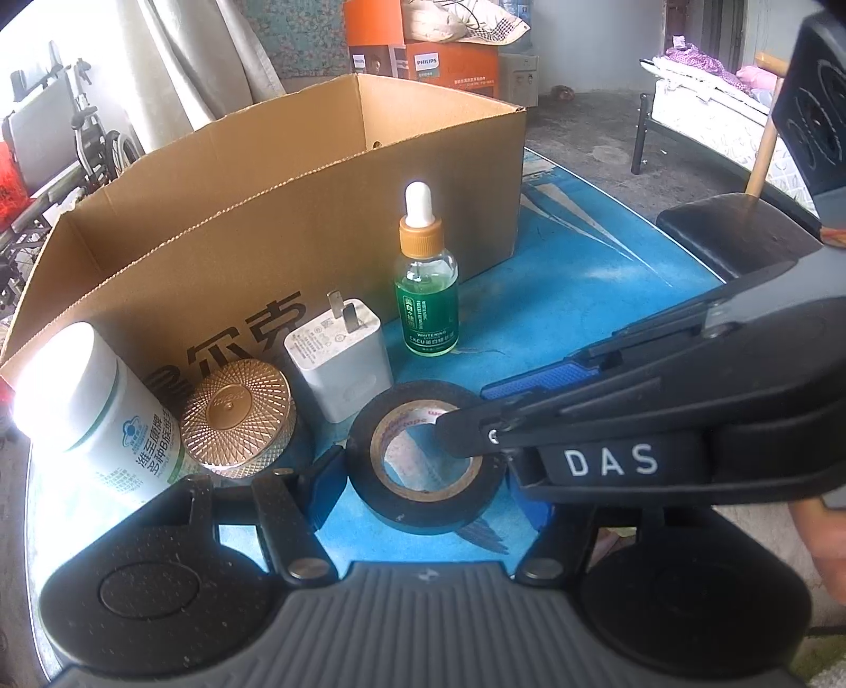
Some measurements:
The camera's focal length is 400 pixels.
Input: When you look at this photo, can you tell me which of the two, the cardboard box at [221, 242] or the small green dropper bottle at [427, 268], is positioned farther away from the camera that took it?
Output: small green dropper bottle
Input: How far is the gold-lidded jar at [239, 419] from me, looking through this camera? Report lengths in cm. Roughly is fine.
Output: 16
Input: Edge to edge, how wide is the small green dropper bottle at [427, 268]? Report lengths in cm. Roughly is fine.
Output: 3
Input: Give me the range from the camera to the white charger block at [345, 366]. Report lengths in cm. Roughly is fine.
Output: 18
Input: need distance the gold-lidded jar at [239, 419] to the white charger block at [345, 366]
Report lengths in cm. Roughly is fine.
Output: 5
